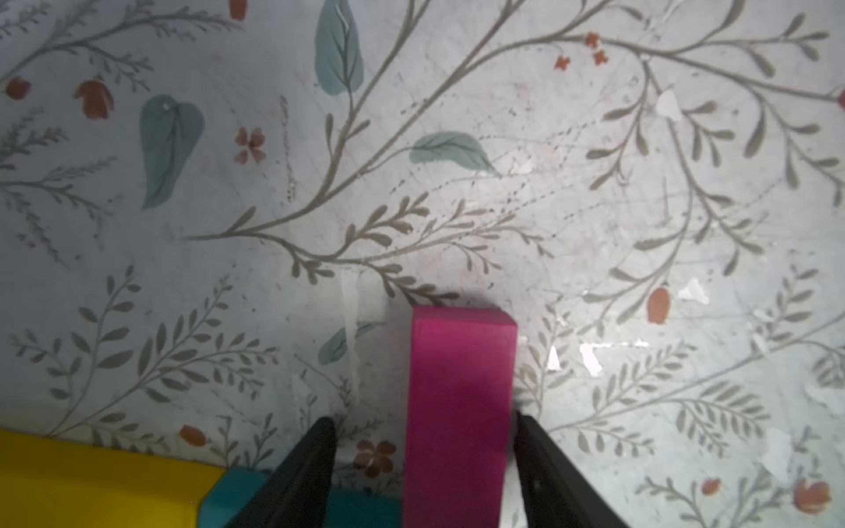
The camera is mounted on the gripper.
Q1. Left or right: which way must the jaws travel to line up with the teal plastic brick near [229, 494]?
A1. left

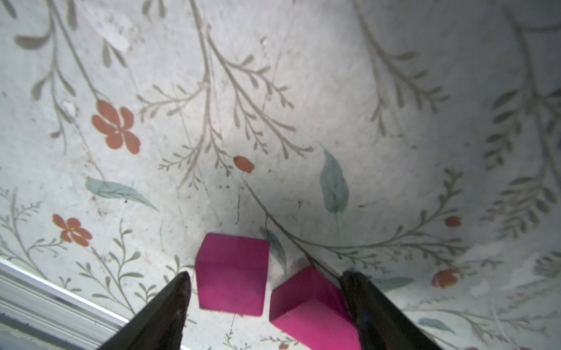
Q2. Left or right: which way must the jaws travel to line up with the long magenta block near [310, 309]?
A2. right

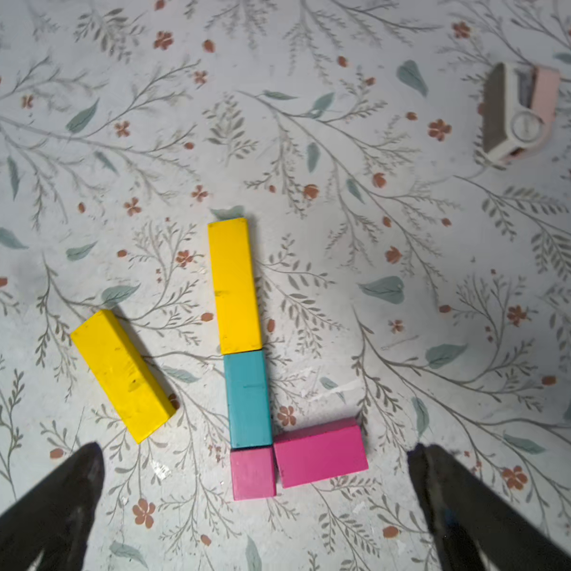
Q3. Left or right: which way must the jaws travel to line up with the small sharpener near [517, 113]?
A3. right

